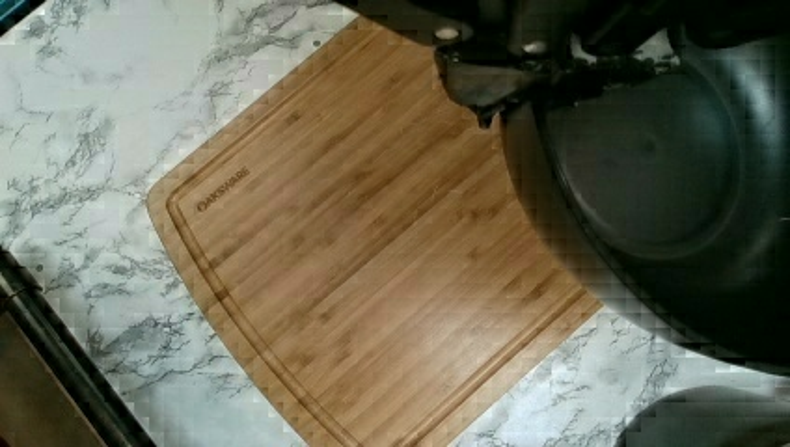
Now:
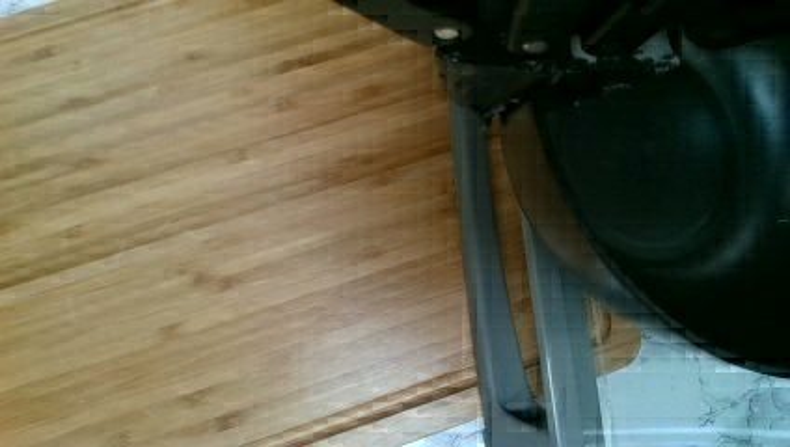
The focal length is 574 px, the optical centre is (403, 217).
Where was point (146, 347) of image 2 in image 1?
[462, 271]
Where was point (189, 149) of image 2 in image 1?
[423, 140]
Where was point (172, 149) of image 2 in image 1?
[412, 144]
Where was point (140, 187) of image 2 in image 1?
[405, 176]
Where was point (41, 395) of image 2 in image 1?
[412, 327]
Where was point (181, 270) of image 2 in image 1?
[459, 216]
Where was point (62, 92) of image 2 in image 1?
[320, 138]
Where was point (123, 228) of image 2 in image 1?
[408, 205]
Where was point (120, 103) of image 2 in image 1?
[362, 129]
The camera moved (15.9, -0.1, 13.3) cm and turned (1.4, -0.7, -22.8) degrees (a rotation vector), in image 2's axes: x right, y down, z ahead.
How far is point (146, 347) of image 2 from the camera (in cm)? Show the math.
In image 1: (462, 271)
Lens distortion: small
Corrected for the turn = (462, 271) rotated by (-1.4, 0.7, 22.8) degrees = (441, 305)
Shift in x = 441 - 146 = 295 px
Pixels from centre = 441 - 403 = 38 px
Depth = (focal length * move right - pixels from centre * move ahead) / shift = (574 * 15.9 - 38 * 13.3) / 295 = (9126.6 - 505.4) / 295 = 8621.2 / 295 = 29.2 cm
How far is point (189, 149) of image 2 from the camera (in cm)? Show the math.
In image 1: (423, 140)
Lens distortion: small
Corrected for the turn = (423, 140) rotated by (-1.4, 0.7, 22.8) degrees = (455, 169)
Shift in x = 455 - 189 = 266 px
Pixels from centre = 455 - 403 = 52 px
Depth = (focal length * move right - pixels from centre * move ahead) / shift = (574 * 15.9 - 52 * 13.3) / 266 = (9126.6 - 691.6) / 266 = 8435 / 266 = 31.7 cm
